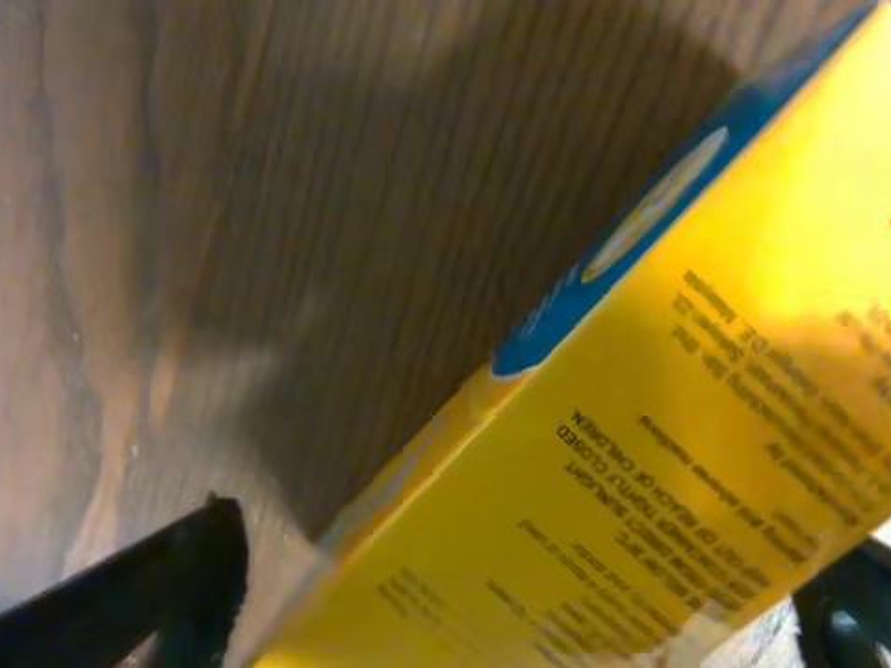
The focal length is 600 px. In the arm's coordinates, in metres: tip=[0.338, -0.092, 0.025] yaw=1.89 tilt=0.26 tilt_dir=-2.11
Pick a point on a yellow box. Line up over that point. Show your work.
Yellow box: pixel (849, 277)
Spot straight below the gripper: (514, 552)
Error right in the image ~ 0.037 m
Error up in the image ~ 0.048 m
Image right, in the arm's axes = (cos(yaw), sin(yaw)) = (cos(1.89), sin(1.89)) = (-0.314, 0.949)
Image up, in the arm's axes = (-sin(yaw), cos(yaw)) = (-0.949, -0.314)
Move = error right * image right + error up * image up = 0.037 * (-0.314, 0.949) + 0.048 * (-0.949, -0.314) = (-0.057, 0.020) m
New position = tip + move = (0.338, -0.092) + (-0.057, 0.020) = (0.281, -0.072) m
Length of the move = sqrt((-0.057)**2 + 0.020**2) = 0.060 m
Lined up already (within 0.02 m)? 0.060 >= 0.02, so no
